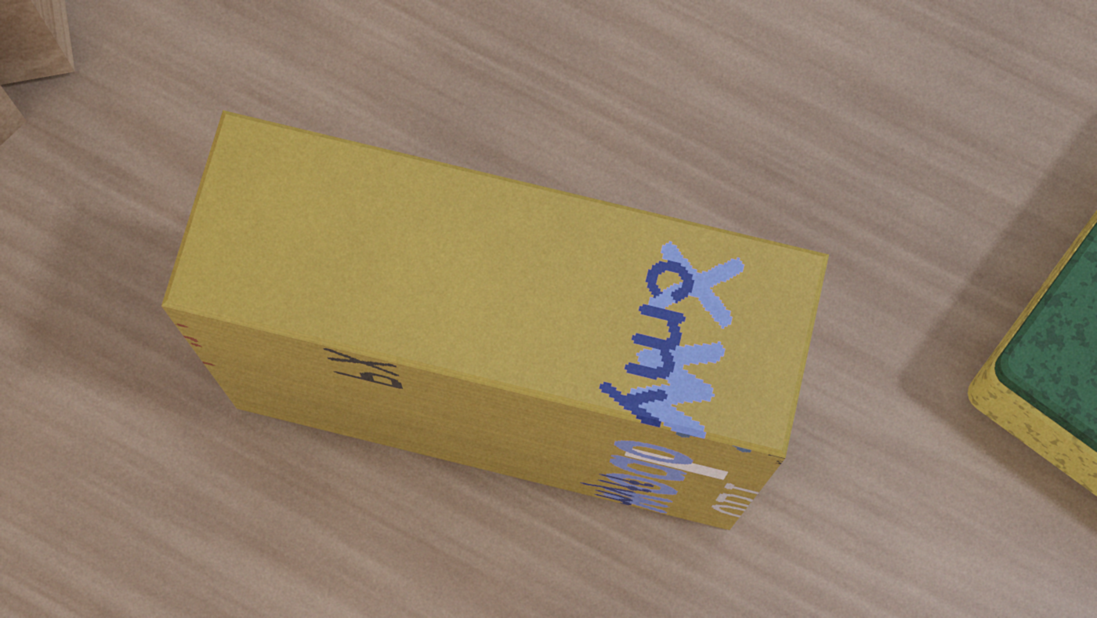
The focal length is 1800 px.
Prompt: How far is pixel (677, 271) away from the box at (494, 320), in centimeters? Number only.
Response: 3

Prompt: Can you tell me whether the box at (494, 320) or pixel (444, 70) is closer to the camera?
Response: box at (494, 320)

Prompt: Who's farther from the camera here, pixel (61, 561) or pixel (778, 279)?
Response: pixel (61, 561)

